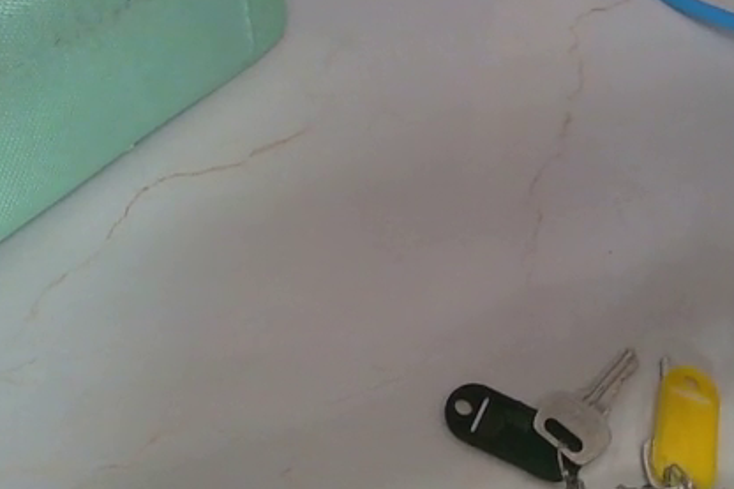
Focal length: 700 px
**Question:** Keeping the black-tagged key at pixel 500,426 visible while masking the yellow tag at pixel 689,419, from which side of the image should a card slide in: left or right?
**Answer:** right

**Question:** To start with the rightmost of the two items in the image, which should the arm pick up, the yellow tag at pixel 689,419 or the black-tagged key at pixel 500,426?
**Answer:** the yellow tag

